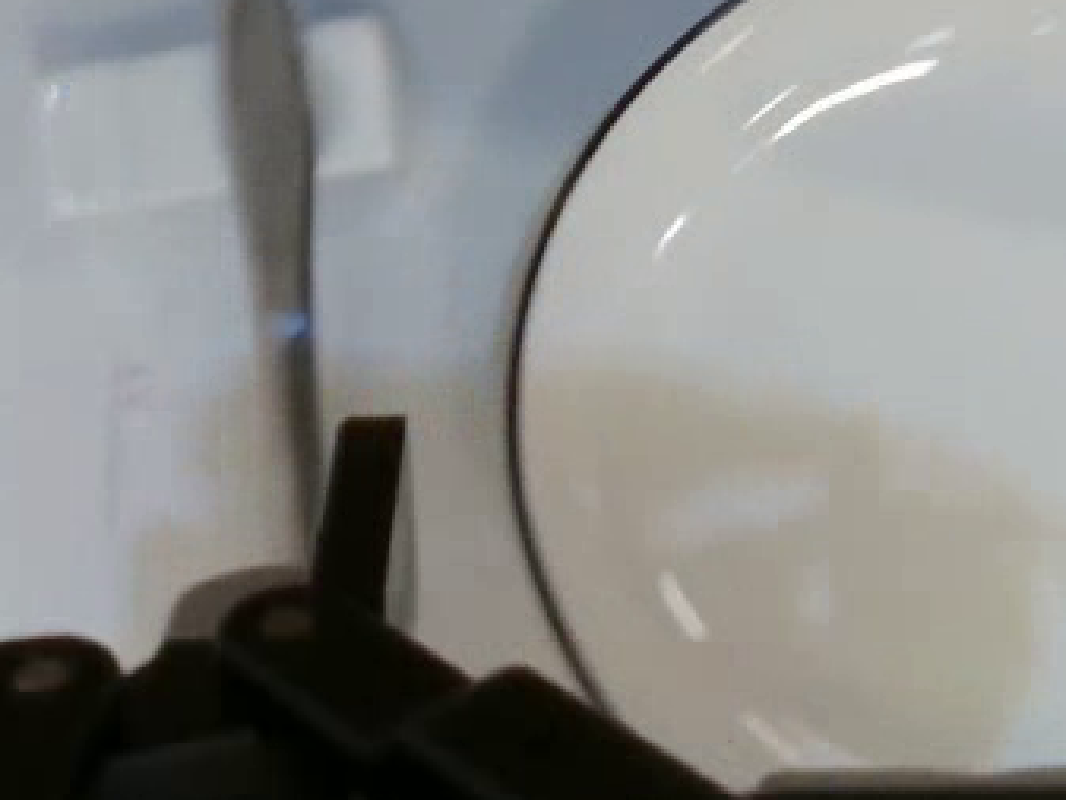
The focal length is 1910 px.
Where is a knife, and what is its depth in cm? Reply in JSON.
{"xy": [267, 105], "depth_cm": 38.5}
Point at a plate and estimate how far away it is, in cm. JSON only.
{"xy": [934, 286], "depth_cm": 36.1}
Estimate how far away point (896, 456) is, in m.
0.360
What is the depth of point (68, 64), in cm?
40.0
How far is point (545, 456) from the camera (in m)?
0.356
